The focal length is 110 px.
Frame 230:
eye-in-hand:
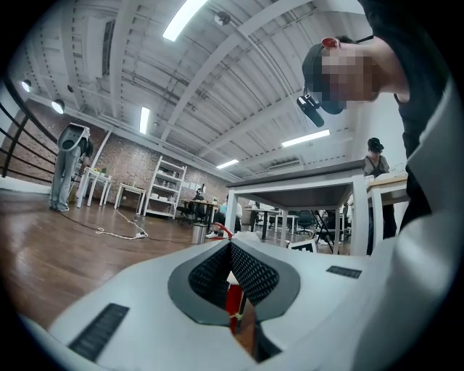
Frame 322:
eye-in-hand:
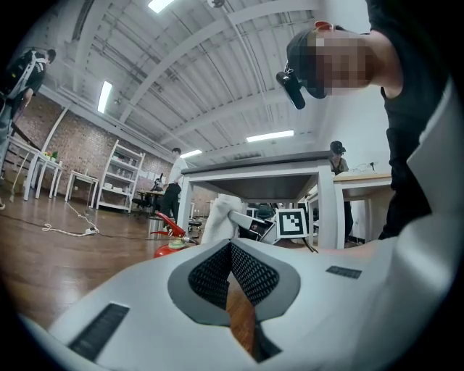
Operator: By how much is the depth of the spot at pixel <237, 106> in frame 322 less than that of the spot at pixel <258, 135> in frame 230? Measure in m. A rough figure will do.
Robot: 1.1
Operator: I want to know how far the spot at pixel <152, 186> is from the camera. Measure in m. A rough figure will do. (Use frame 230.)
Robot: 3.3
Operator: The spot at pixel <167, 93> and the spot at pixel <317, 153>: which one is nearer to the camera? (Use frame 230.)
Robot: spot at pixel <167, 93>
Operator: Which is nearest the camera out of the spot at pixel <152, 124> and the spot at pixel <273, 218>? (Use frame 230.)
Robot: spot at pixel <152, 124>
